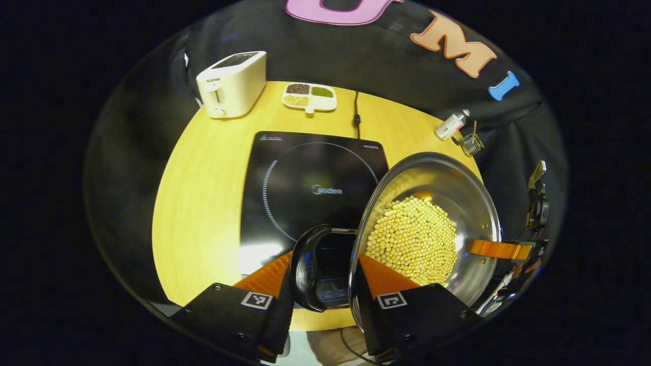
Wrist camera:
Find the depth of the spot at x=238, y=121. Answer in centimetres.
34
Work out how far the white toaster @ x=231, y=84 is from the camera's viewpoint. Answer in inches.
9
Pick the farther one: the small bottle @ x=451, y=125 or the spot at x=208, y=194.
small bottle @ x=451, y=125
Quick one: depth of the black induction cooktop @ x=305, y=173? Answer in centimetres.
28
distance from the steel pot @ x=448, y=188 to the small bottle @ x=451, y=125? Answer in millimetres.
388
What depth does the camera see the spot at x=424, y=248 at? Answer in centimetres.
19
